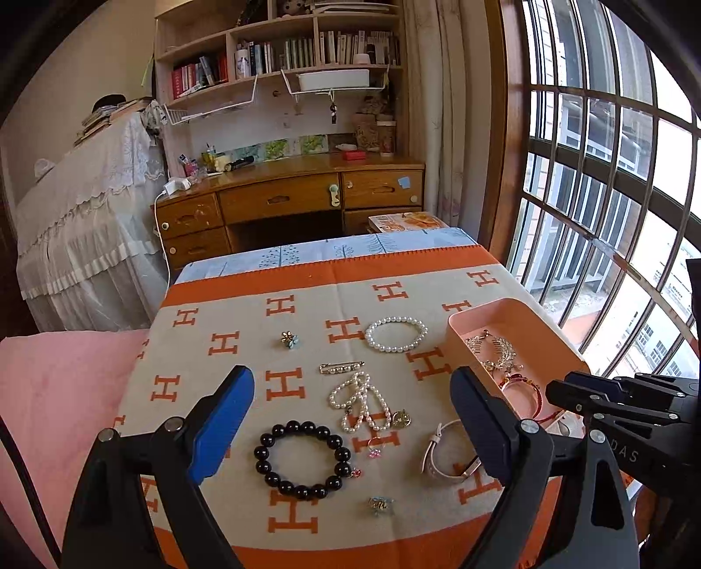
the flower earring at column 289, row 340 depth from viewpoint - 0.338 m.
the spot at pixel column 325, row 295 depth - 0.426 m.
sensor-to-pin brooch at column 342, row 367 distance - 0.309 m.
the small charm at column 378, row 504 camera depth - 0.182 m.
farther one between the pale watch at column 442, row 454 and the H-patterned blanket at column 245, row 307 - The H-patterned blanket.
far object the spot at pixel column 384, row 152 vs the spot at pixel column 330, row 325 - The spot at pixel column 384, row 152.
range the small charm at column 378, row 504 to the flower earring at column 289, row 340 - 0.224 m.
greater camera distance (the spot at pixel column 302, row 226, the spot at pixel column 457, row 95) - The spot at pixel column 302, row 226.
